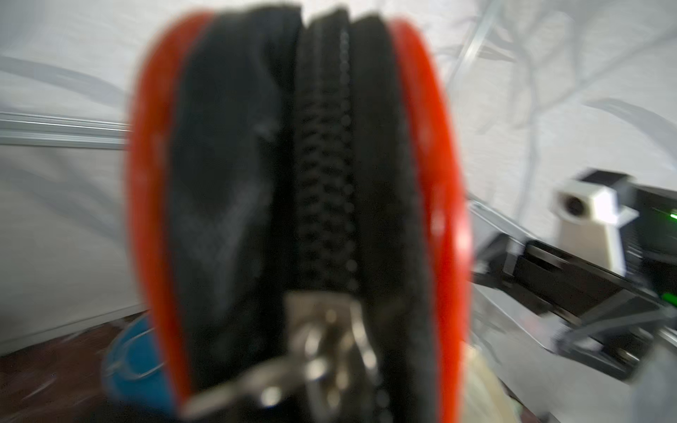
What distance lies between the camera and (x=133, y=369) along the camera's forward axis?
1.353 feet

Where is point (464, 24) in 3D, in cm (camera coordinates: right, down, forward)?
(36.5, -49.7, 67.5)

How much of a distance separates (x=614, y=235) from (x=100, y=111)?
0.615 metres

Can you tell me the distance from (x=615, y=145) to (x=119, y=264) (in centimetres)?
110.7

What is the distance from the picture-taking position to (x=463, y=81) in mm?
760

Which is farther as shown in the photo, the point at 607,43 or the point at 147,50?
the point at 607,43

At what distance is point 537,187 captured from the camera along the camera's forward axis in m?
0.652

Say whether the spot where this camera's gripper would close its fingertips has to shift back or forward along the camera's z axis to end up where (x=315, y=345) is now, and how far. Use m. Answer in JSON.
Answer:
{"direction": "back", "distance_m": 0.033}

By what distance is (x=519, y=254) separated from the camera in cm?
27.5

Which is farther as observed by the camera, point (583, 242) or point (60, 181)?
point (60, 181)

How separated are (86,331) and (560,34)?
123.3cm

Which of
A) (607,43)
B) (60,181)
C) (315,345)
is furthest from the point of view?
(607,43)

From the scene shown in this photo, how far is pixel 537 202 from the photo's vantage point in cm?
65.5

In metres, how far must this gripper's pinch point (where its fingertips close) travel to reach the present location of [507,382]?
0.961

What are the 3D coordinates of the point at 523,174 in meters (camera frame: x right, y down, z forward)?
(0.530, -0.095, 0.671)

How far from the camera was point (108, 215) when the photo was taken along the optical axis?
0.421m

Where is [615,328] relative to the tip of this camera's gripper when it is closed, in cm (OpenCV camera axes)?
(20.7, 3.2, 8.0)

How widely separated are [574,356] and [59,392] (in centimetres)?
70.0

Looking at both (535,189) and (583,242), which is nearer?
(583,242)

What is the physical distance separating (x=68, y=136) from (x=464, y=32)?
3.010ft

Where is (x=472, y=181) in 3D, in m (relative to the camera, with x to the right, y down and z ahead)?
(0.442, -0.087, 0.774)

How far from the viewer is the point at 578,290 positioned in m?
0.218

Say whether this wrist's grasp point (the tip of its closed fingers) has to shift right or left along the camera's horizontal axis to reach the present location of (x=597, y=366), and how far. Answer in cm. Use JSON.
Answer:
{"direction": "right", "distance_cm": 20.2}

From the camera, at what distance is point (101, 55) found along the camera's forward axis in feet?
1.027

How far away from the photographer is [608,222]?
19.7cm

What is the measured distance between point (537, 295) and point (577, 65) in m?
0.639

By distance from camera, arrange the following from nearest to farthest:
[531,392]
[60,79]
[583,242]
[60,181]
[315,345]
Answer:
[315,345] → [583,242] → [60,79] → [60,181] → [531,392]
